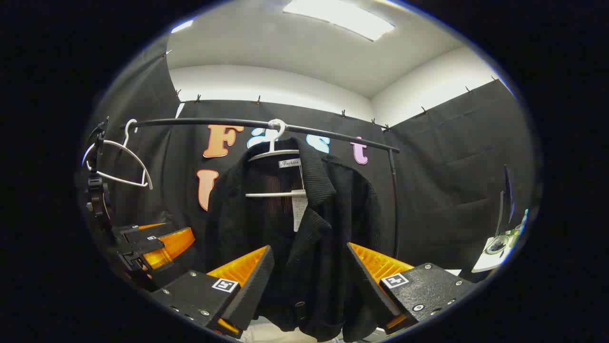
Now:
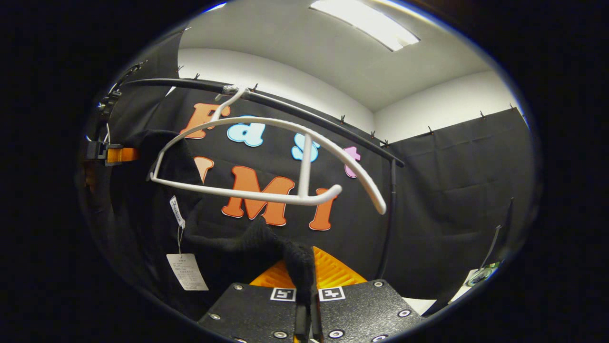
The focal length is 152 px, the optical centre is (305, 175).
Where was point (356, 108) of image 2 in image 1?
[353, 99]
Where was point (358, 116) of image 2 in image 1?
[356, 106]
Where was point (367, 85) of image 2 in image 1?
[357, 75]
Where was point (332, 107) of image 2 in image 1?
[332, 102]
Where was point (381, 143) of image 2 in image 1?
[383, 127]
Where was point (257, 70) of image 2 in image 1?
[253, 80]
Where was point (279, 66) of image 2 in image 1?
[271, 72]
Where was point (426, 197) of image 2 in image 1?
[431, 172]
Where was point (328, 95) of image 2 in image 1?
[323, 91]
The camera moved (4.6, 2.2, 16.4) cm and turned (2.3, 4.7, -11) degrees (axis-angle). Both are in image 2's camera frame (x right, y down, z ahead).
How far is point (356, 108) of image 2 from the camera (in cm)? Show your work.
Match in image 1: (353, 99)
Lens distortion: too large to triangulate
Depth ≈ 236.3 cm
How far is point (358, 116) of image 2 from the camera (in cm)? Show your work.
Match in image 1: (356, 106)
Lens distortion: too large to triangulate
Depth ≈ 233.7 cm
